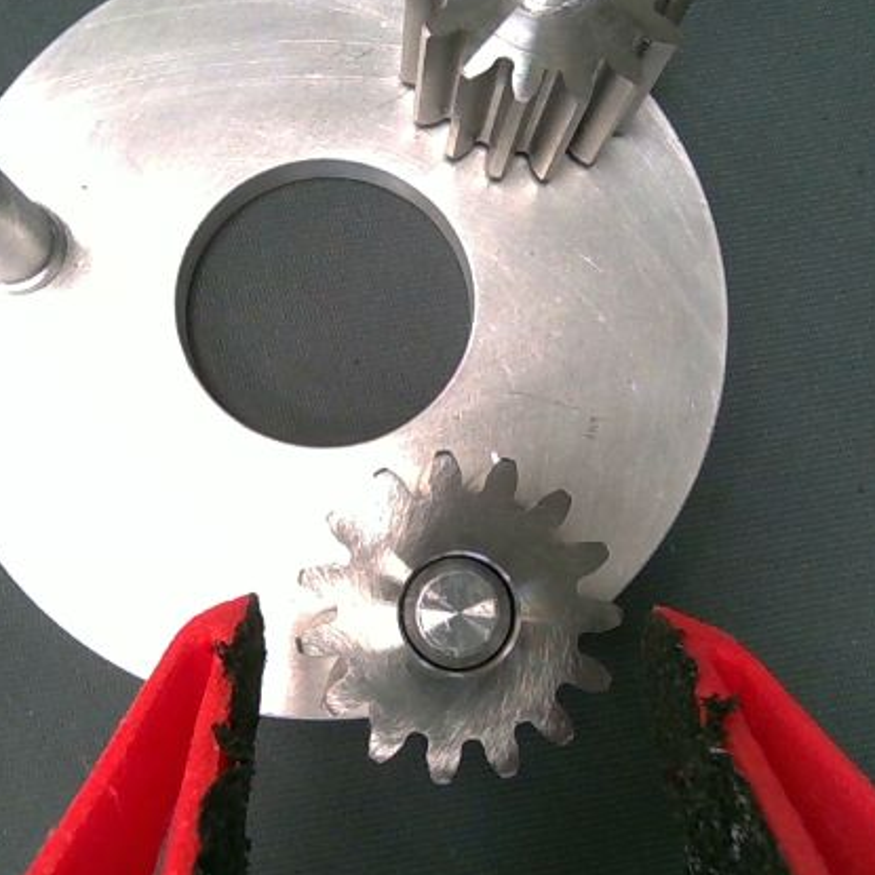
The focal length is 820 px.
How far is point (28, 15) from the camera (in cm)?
15.2
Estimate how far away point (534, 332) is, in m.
0.138
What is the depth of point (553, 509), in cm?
10.3
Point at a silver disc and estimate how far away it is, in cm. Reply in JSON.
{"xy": [239, 76], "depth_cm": 14.4}
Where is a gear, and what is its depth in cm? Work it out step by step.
Position in the image: (454, 623)
Opposite edges: (367, 518), (572, 733)
Size in pixels = √((572 - 367)² + (733 - 518)²) = 297 px
Actual size ≈ 3.6 cm
Depth = focal length × actual size / size in pixels = 820 × 3.6 / 297 = 9.9 cm
